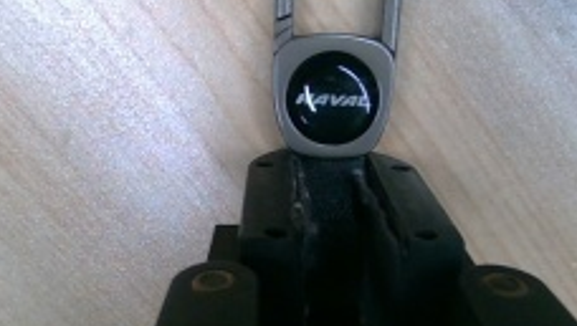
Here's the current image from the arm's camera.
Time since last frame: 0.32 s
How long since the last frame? 0.32 s
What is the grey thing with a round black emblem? It is a metal keychain.
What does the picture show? A black gripper is at a grey metal keychain with a round black emblem, lying on a light wood-grain surface.
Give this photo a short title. Gripper Reaching a Metal Keychain on a Wooden Surface.
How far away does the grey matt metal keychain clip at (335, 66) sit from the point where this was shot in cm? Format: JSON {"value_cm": 8.3}
